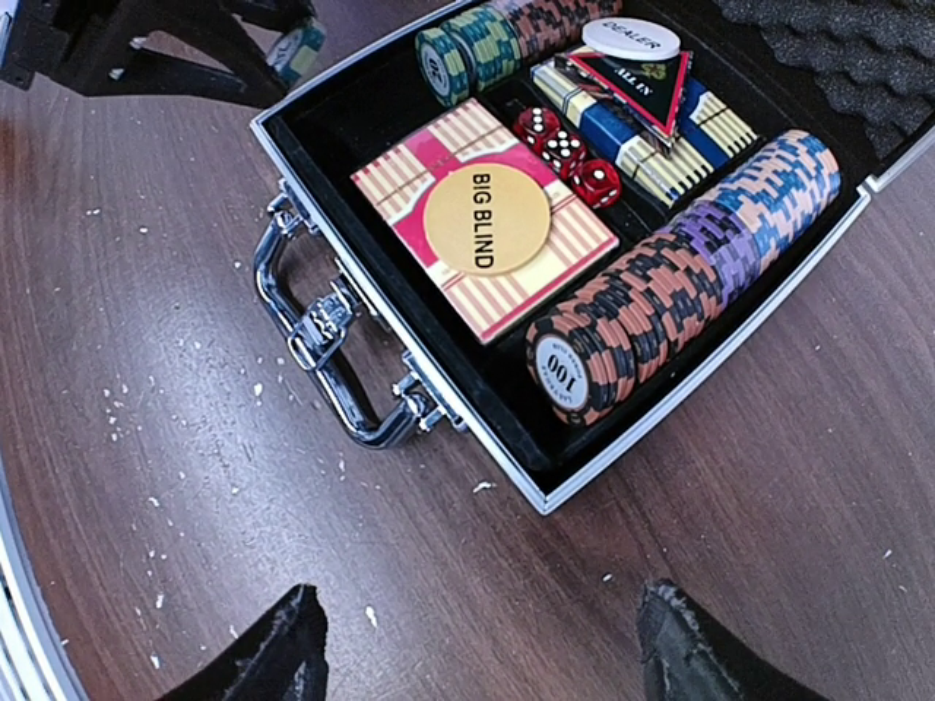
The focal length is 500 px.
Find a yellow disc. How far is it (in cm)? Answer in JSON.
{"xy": [488, 212], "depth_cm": 17.9}
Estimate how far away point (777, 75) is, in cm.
17.8
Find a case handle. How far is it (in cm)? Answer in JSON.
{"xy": [316, 332], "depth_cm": 17.6}
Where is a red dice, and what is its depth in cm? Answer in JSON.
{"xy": [595, 181], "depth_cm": 19.7}
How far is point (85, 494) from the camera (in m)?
0.188
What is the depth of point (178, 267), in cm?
21.5
